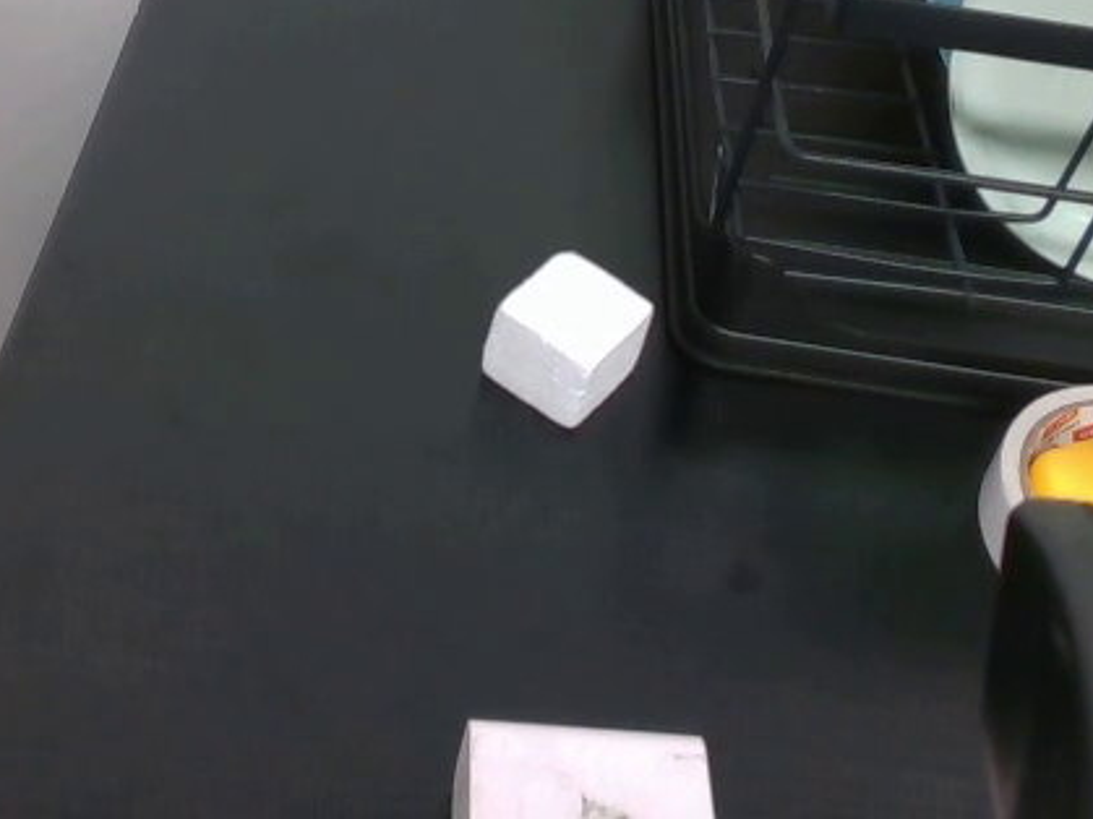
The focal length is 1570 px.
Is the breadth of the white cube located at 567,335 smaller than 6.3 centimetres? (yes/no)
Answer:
yes
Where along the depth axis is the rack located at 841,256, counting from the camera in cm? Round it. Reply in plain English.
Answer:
Around 49 centimetres.
